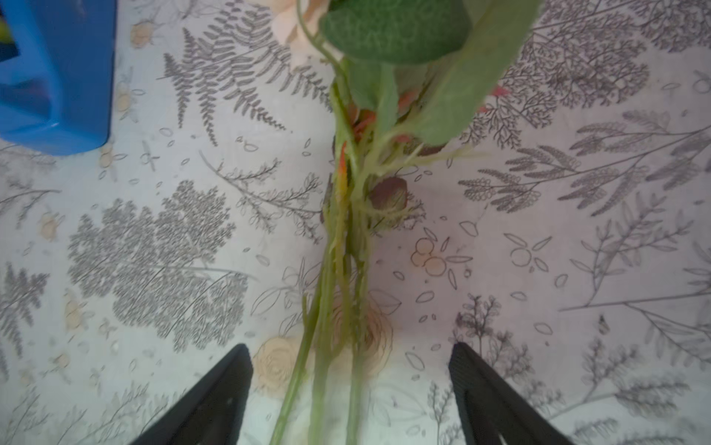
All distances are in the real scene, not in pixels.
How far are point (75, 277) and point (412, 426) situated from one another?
0.219 m

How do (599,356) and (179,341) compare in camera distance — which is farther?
(179,341)

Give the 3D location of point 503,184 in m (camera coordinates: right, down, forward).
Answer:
(0.071, -0.015, 0.116)

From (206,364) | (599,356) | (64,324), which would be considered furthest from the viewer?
(64,324)

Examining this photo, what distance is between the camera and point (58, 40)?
0.141 meters

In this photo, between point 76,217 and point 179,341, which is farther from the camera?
point 76,217

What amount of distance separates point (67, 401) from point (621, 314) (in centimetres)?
30.2

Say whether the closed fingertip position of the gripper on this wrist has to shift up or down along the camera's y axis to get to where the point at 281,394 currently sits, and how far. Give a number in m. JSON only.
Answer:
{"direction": "down", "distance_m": 0.035}

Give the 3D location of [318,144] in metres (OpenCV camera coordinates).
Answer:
(-0.018, -0.038, 0.136)

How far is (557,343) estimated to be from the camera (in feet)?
0.351

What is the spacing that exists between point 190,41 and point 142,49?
37mm

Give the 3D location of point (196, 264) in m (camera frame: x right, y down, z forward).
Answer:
(-0.091, 0.025, 0.145)

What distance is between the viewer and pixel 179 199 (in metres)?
0.151

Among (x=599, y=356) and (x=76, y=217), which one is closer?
(x=599, y=356)

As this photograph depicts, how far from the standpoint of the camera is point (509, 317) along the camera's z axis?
0.366 ft

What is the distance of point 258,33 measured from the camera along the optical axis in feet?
0.490

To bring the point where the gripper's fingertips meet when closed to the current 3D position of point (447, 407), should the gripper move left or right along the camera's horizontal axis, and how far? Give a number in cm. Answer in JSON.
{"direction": "right", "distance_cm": 4.3}

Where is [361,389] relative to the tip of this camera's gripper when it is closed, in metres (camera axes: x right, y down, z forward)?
(0.004, 0.027, 0.026)

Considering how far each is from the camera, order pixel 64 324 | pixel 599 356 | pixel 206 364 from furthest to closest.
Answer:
pixel 64 324, pixel 206 364, pixel 599 356

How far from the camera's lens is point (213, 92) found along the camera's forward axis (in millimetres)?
152

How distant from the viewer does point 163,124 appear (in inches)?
6.19

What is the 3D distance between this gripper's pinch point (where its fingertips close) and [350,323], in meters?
0.027

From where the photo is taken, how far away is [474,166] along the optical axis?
0.119m

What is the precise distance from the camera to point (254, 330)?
0.442 ft

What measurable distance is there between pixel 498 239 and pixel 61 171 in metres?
0.276

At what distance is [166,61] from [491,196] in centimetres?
20.9

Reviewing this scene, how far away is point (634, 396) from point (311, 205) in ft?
0.519
